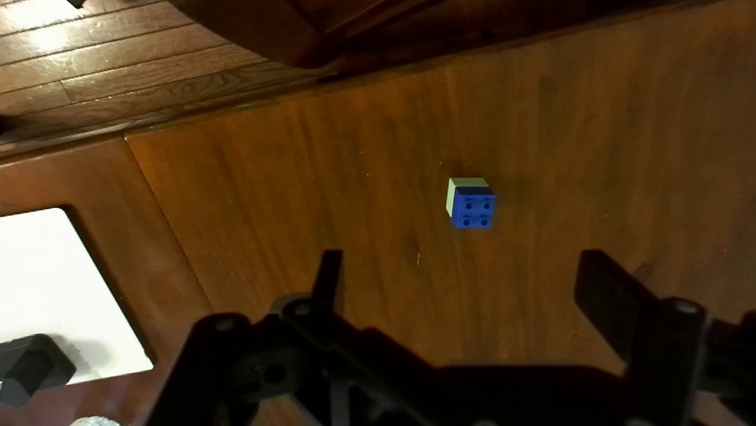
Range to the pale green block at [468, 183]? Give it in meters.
Roughly 0.398m from the viewpoint.

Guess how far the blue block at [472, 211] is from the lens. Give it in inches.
The depth is 15.0in.

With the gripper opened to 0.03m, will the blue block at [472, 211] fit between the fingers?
no

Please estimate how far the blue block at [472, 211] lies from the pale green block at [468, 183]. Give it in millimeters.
30mm

